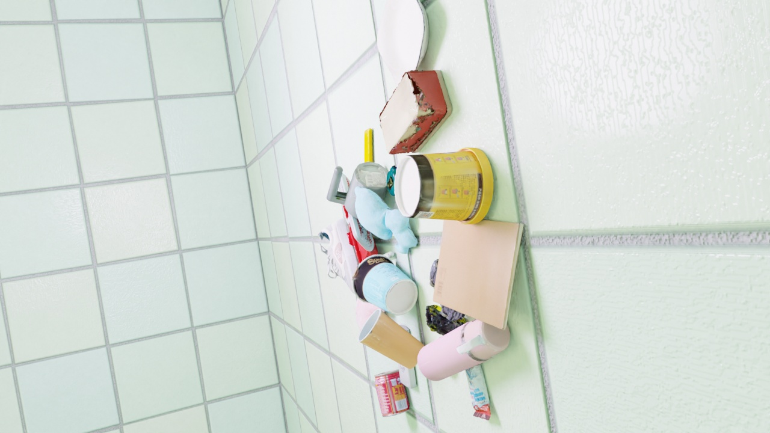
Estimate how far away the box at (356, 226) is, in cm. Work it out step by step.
Edges: (341, 175), (368, 256)
Real size ≈ 20.0 cm
Size in the image = √((368 − 341)² + (256 − 175)²) = 85 px
Focal length ≈ 550 px
Depth = focal length × real size ÷ size in the image = 550 × 20.0 ÷ 85 = 129.4 cm
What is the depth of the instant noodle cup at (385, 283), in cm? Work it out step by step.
Edges: (363, 260), (404, 313)
Real size ≈ 14.2 cm
Size in the image = √((404 − 363)² + (313 − 260)²) = 67 px
Depth = focal length × real size ÷ size in the image = 550 × 14.2 ÷ 67 = 116.6 cm
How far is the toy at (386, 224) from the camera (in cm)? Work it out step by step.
Edges: (355, 198), (417, 245)
Real size ≈ 15.8 cm
Size in the image = √((417 − 355)² + (245 − 198)²) = 78 px
Depth = focal length × real size ÷ size in the image = 550 × 15.8 ÷ 78 = 111.4 cm
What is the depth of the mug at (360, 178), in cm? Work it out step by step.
Edges: (328, 191), (387, 191)
Real size ≈ 12.7 cm
Size in the image = 387 − 328 = 59 px
Depth = focal length × real size ÷ size in the image = 550 × 12.7 ÷ 59 = 118.4 cm
